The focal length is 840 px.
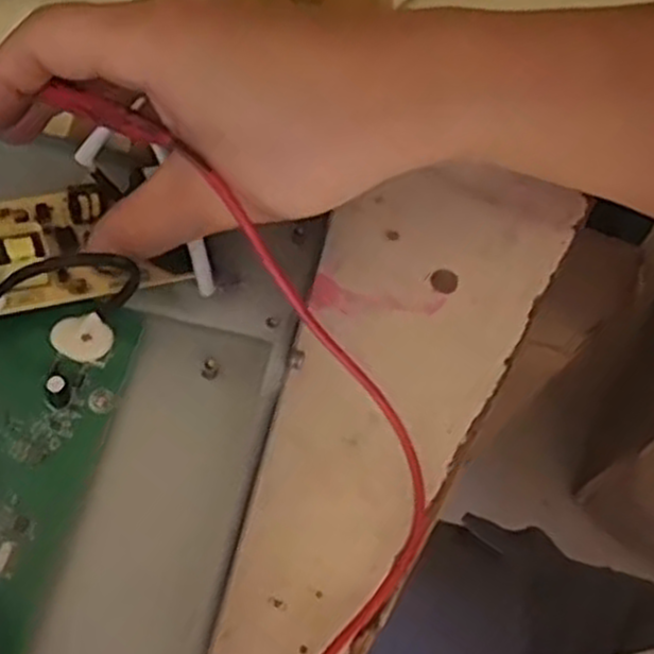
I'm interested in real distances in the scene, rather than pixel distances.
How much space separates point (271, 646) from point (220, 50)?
0.180 m

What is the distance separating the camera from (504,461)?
110.4 centimetres

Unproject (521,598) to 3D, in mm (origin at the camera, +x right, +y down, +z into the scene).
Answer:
(116, 164, 538)

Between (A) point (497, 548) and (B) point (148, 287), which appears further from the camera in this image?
(A) point (497, 548)

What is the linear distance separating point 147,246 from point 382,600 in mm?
135

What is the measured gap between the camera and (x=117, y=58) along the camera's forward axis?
0.236 meters

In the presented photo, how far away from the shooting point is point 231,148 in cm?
23.6

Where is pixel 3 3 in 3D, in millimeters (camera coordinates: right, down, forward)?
(-140, -140, 347)

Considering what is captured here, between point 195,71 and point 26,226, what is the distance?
3.69 inches

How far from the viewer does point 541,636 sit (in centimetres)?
52.2

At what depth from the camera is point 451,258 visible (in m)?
0.333

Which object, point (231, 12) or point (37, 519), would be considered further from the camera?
point (37, 519)

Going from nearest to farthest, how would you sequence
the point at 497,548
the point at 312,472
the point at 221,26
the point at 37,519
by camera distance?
the point at 221,26, the point at 37,519, the point at 312,472, the point at 497,548

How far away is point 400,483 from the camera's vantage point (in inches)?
11.47

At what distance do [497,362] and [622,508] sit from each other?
81.5 cm

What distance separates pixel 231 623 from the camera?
0.269 meters

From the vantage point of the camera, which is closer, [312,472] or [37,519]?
[37,519]

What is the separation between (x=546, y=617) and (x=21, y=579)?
1.191 ft

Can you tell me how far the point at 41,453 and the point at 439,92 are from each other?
0.168 metres

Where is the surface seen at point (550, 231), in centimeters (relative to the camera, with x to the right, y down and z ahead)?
(8.5, -3.7, 34.1)

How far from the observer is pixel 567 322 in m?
0.770

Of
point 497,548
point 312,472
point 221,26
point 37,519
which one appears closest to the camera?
point 221,26

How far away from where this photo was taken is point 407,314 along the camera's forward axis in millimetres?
320
